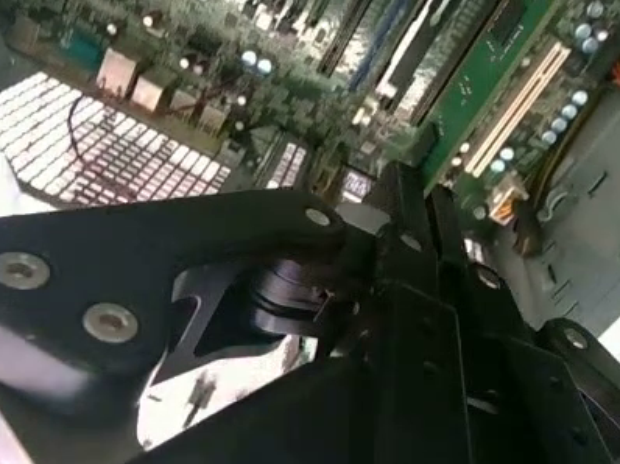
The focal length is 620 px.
depth of the surface at <167, 22> relative to the surface at <388, 428>, how much more
(in mm) Digits only. Answer: 280
Between the surface at <221, 229> and the surface at <315, 428>, which is further from where the shot was taken? Answer: surface at <221, 229>
Which is farther from the spot the photo was taken from, the surface at <147, 338> or the surface at <335, 128>? Answer: surface at <335, 128>
What is the distance between the camera and the surface at <436, 343> in mm? Digits only. Answer: 91
